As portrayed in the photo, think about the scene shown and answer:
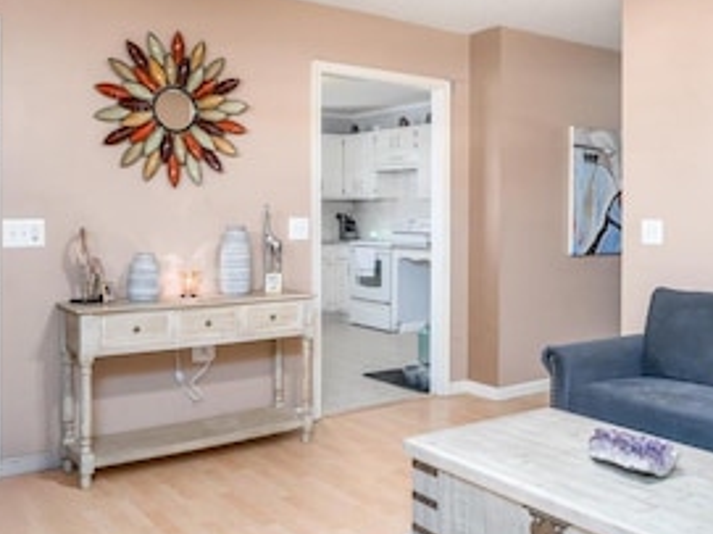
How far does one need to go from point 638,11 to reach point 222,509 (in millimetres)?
3206

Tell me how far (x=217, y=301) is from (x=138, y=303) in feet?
1.19

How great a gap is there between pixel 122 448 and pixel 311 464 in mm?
874

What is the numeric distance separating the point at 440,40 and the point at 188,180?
6.36 feet

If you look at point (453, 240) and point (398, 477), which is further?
point (453, 240)

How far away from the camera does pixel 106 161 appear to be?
153 inches

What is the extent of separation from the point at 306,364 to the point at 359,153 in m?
4.67

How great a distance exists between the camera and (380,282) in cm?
780

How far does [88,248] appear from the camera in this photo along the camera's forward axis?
12.7 feet

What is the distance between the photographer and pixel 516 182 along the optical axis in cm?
493

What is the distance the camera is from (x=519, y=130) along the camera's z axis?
4927 mm

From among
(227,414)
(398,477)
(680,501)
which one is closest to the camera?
(680,501)

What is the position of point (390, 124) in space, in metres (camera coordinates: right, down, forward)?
(0.40, -1.58, 8.33)

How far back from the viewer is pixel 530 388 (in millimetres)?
5087

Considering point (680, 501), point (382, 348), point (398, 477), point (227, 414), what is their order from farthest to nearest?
point (382, 348)
point (227, 414)
point (398, 477)
point (680, 501)

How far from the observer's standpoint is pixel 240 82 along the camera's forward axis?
420 centimetres

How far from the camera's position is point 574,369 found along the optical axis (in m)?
3.38

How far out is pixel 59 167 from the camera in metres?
3.79

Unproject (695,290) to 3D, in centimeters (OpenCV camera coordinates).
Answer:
(172, 12, 370)

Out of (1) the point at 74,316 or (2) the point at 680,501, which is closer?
(2) the point at 680,501

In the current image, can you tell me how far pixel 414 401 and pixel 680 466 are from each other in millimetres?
2806

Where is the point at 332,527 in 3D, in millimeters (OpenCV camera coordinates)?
(-73, 998, 3082)

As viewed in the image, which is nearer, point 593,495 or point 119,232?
point 593,495
